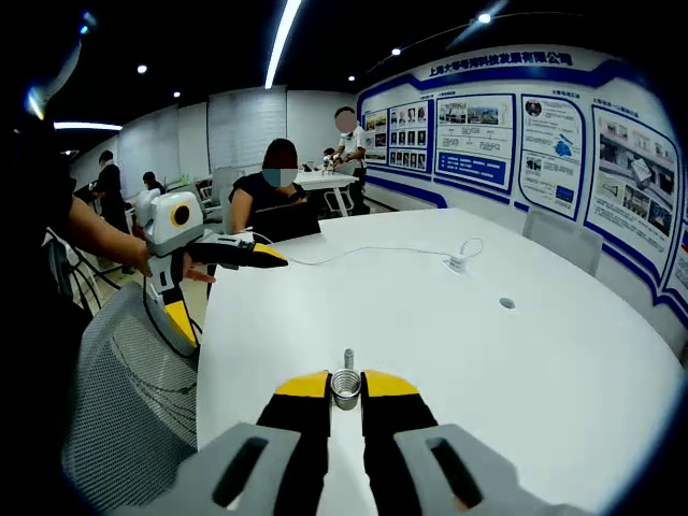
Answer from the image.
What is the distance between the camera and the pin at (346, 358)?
It's about 25cm away.
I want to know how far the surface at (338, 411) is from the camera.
The camera is 23cm from the surface at (338, 411).
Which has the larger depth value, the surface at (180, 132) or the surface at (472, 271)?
Farther: the surface at (180, 132)
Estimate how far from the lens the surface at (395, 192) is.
About 372cm.
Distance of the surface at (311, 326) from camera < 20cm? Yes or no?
no
